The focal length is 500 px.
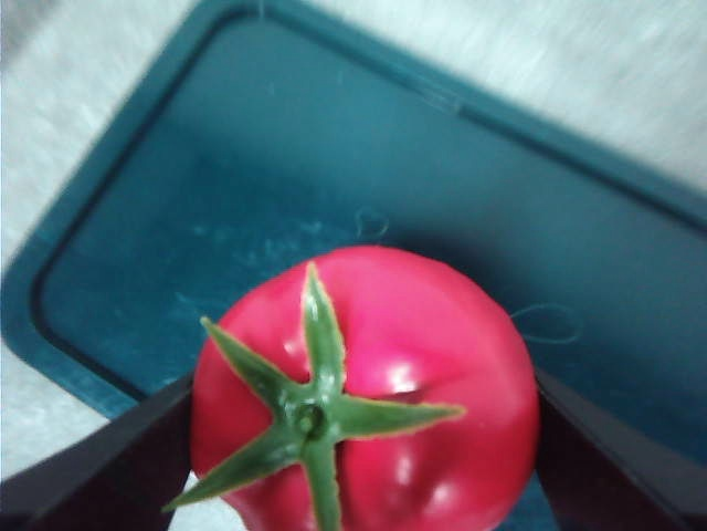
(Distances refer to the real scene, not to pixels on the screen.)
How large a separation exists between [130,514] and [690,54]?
0.741 feet

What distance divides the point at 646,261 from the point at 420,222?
0.077 metres

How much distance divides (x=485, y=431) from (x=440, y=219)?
0.300 ft

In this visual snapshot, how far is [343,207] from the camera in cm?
18.0

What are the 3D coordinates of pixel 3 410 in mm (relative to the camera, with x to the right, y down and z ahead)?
(-126, 52, 175)

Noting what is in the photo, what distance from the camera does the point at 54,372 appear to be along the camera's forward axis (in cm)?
17.0

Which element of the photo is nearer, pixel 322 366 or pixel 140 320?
pixel 322 366

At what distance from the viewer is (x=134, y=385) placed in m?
0.170

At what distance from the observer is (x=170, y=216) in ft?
0.600

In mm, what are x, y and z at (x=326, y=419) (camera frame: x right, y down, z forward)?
(-7, 31, 99)

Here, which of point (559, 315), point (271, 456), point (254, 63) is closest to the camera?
point (271, 456)

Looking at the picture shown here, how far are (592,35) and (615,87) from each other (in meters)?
0.023

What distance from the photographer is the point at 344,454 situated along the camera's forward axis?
0.335ft

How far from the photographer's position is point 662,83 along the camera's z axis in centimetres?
18.3

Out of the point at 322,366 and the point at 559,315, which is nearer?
the point at 322,366

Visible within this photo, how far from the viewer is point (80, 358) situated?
173mm

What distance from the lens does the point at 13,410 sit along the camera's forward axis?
0.175m
